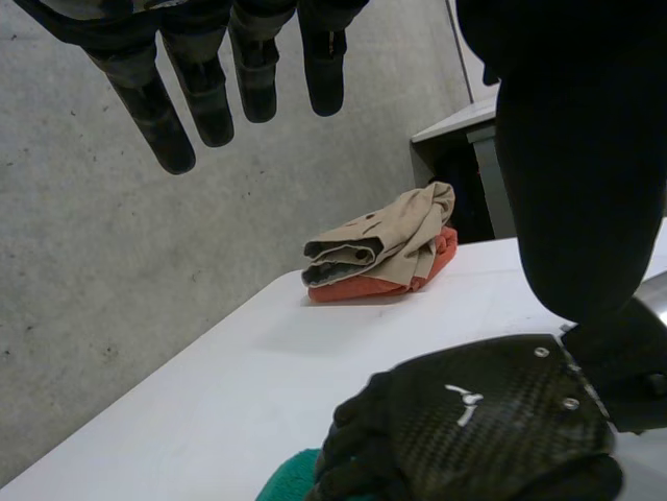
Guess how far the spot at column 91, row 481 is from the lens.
It's roughly 46.8 cm from the lens.
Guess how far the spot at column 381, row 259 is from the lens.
It's roughly 59.1 cm from the lens.
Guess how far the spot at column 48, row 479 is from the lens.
It's roughly 50.9 cm from the lens.
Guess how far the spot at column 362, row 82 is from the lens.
It's roughly 146.1 cm from the lens.
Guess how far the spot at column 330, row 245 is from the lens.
It's roughly 64.2 cm from the lens.
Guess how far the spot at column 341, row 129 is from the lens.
It's roughly 131.0 cm from the lens.
